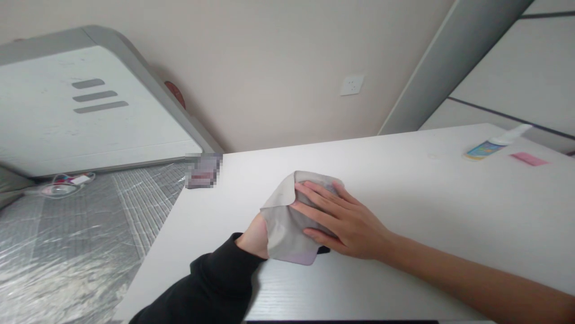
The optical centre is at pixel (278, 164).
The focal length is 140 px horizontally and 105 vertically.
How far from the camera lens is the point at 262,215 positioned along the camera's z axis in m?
0.196

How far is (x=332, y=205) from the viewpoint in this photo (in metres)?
0.195

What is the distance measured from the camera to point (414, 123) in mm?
684

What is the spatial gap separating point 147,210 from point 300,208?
69.2 cm

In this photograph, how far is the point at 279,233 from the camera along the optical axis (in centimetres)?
18.9

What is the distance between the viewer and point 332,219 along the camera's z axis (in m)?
0.185

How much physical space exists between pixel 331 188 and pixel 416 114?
0.796 m

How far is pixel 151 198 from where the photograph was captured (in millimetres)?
619

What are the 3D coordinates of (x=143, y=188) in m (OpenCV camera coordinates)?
(-0.639, 0.152, 0.673)

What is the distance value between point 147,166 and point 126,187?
16.7cm

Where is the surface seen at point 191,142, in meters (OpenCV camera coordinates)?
(-0.409, -0.136, 0.671)

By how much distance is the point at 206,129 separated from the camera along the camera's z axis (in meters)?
0.683

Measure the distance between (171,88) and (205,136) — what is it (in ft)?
0.886

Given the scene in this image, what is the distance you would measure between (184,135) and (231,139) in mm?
201

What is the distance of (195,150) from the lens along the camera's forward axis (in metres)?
0.708

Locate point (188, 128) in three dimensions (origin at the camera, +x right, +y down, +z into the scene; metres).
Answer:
(-0.391, -0.203, 0.618)

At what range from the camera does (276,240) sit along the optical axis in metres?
0.185
